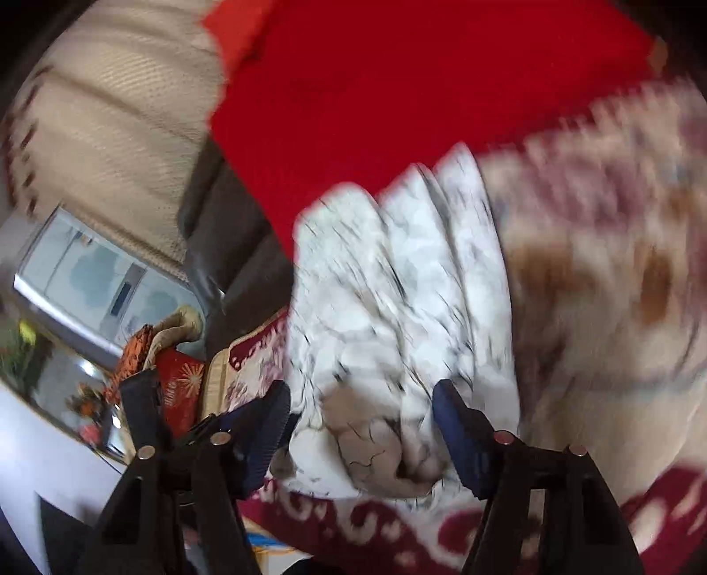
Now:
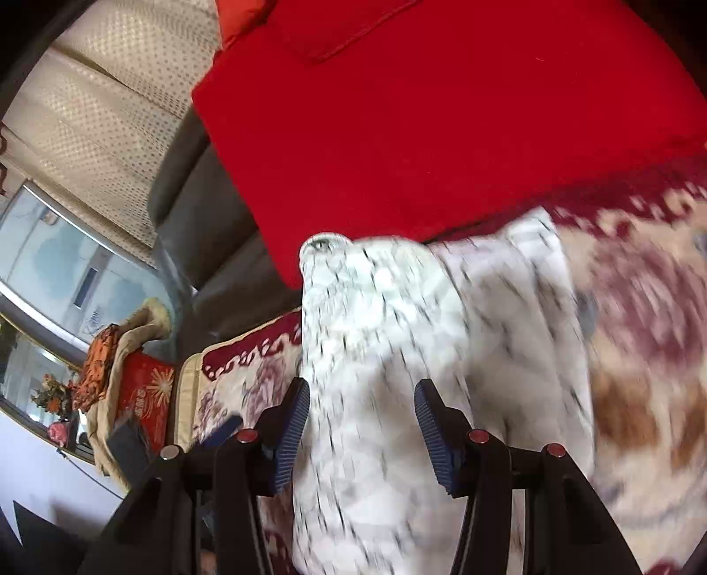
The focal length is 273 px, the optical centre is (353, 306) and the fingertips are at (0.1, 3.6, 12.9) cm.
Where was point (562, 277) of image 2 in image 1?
[475, 187]
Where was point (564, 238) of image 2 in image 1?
[484, 163]
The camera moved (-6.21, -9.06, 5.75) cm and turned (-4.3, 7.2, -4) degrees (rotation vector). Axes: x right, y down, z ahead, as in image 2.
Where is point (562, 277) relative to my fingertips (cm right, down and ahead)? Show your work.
Same point in image 1: (475, 187)
Lens distortion: too large to triangulate
Depth by eye ≈ 15.1 cm
Right of the camera ≈ 14.8 cm
Down from the camera ≈ -2.1 cm
Offset = (right, down, depth) − fingertips = (14.8, -2.1, 15.1) − (0.1, 3.6, 12.9) = (14.7, -5.7, 2.2) cm
If I closed now, would that point be between the fingertips? no
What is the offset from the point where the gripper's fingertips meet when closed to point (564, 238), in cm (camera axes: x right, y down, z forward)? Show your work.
Same point in image 1: (484, 163)
Lens distortion: too large to triangulate
Depth by eye ≈ 18.4 cm
Right of the camera ≈ 18.9 cm
Down from the camera ≈ -6.1 cm
Offset = (right, down, depth) − fingertips = (18.9, -6.1, 18.4) − (0.1, 3.6, 12.9) = (18.8, -9.7, 5.5) cm
If I closed now, would that point be between the fingertips? no
